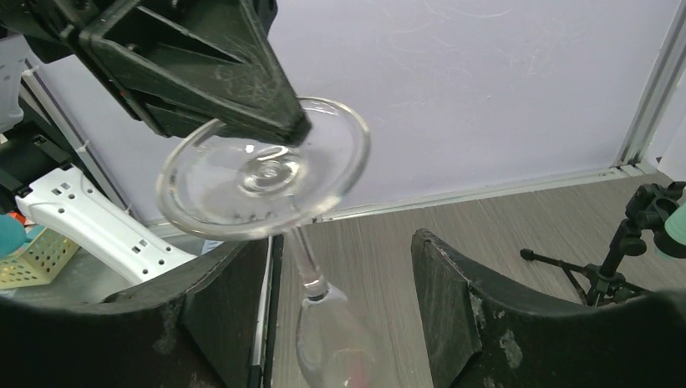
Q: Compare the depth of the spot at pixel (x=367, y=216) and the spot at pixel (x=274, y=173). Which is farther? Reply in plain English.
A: Farther: the spot at pixel (x=367, y=216)
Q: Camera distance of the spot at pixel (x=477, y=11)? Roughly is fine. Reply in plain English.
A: It's about 54 cm away.
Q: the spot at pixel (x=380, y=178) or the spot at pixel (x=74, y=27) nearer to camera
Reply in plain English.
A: The closer one is the spot at pixel (x=74, y=27).
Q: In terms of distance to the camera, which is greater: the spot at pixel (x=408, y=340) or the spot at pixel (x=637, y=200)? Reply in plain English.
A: The spot at pixel (x=408, y=340), I'd say.
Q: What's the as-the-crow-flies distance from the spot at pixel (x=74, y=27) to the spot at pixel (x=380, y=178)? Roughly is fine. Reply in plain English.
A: Approximately 62 cm.
